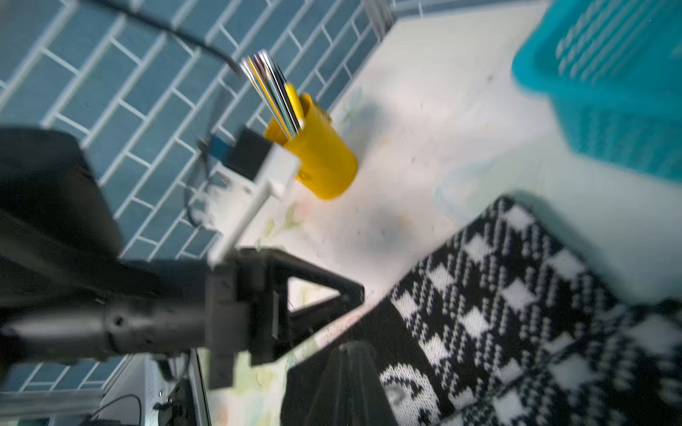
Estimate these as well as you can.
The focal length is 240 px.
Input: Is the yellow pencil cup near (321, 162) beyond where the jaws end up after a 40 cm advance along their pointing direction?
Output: No
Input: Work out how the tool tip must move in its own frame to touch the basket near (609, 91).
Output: You'd move 15.3 cm to the right, 8.7 cm up and 9.2 cm forward.
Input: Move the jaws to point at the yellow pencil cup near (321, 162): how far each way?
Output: Translate 2.9 cm to the left and 0.6 cm up.
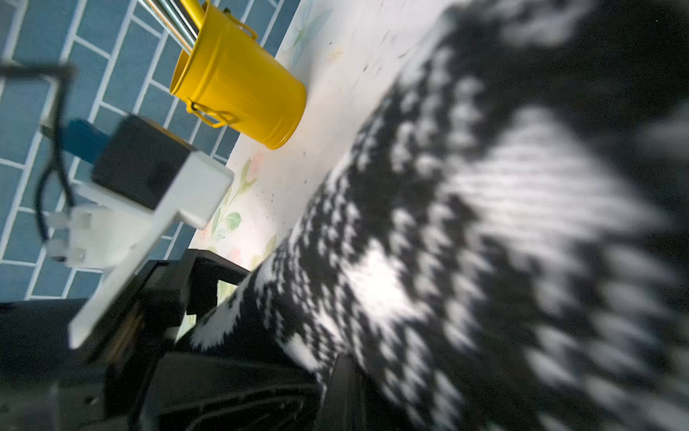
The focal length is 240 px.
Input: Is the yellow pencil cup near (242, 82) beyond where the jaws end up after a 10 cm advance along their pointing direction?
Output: Yes
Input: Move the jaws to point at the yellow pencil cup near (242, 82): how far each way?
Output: Translate 10.8 cm to the left and 9.5 cm up.
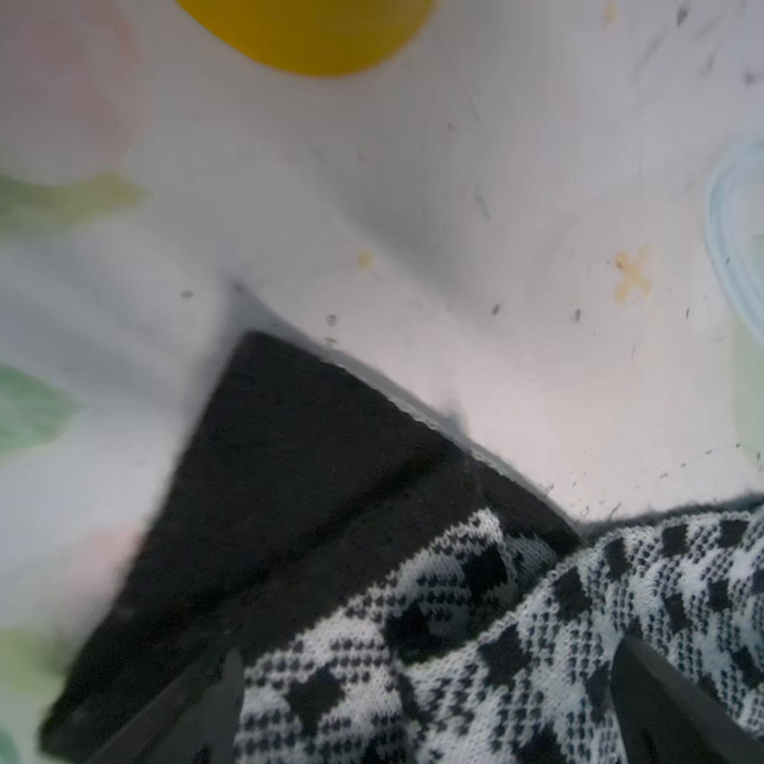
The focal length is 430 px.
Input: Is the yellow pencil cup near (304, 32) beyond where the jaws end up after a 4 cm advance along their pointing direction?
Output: Yes
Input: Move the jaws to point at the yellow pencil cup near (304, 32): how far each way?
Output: Translate 3.4 cm to the left and 12.2 cm up.
